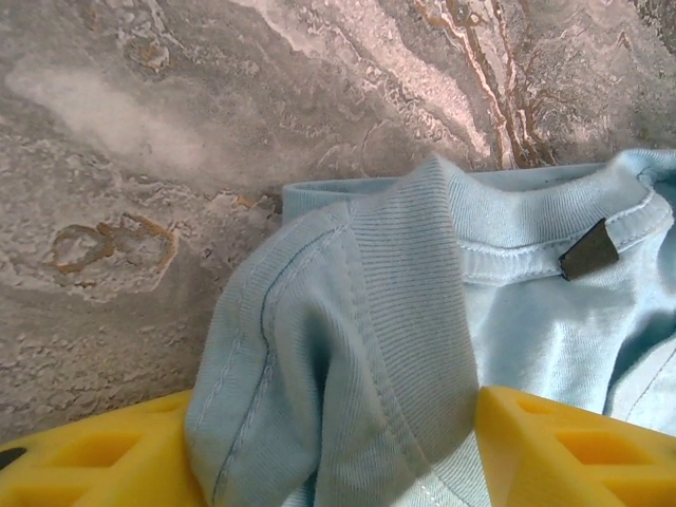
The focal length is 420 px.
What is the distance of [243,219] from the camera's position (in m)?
0.092

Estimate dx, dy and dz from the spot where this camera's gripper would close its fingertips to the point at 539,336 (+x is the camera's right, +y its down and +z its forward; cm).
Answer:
(5.6, -1.1, 2.8)

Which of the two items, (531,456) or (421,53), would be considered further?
(421,53)

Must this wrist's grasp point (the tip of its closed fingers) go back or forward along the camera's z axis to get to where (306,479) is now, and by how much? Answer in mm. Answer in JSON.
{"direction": "back", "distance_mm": 18}

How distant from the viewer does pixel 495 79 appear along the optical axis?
0.418 feet

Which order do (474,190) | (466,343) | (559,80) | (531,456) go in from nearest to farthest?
(531,456)
(466,343)
(474,190)
(559,80)

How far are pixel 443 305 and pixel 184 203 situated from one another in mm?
58

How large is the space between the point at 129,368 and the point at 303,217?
4.7 centimetres

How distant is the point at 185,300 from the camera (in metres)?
0.088

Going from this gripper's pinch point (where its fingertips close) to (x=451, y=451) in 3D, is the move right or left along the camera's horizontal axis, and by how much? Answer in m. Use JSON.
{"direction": "right", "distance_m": 0.022}

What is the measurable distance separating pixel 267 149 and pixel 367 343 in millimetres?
48

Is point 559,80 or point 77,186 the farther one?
point 559,80

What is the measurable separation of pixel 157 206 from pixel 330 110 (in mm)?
46

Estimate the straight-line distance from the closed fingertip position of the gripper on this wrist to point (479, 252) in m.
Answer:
0.054

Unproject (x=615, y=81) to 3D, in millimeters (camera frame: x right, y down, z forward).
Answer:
(106, -67, 160)

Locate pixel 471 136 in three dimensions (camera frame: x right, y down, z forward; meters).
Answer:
(0.039, -0.035, 0.124)

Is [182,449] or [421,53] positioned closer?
[182,449]

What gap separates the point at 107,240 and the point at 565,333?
12.3 centimetres

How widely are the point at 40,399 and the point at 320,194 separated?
0.068m

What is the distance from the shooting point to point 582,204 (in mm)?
128

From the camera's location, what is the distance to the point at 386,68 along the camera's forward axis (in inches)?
4.21

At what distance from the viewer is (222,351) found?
7.7 cm

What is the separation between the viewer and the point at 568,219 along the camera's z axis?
127mm

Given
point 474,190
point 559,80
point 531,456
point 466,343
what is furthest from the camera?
point 559,80

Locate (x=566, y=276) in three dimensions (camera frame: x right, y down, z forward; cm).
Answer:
(6.8, 0.7, 12.6)

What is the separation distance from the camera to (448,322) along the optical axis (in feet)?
0.281

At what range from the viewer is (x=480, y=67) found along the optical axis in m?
0.123
